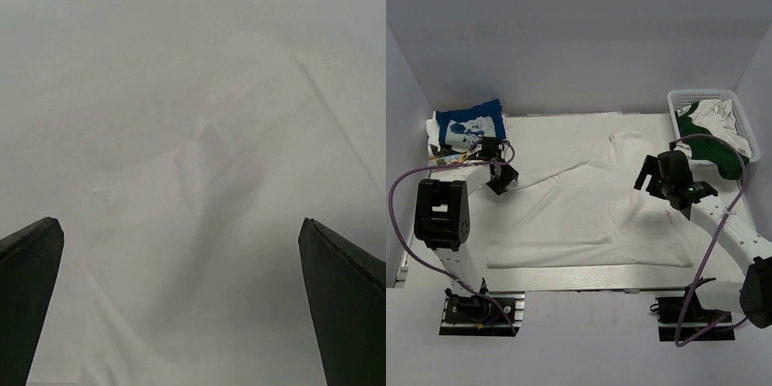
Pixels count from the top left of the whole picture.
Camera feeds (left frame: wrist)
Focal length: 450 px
Input: How far does the arm still need to advance before the fingertips are even with the white t-shirt at pixel (x=177, y=72), in m?
Output: 0.146
Input: With a tolerance of 0.03 metres, is the gripper pointed at the white t-shirt at pixel (x=177, y=72)?
Output: no
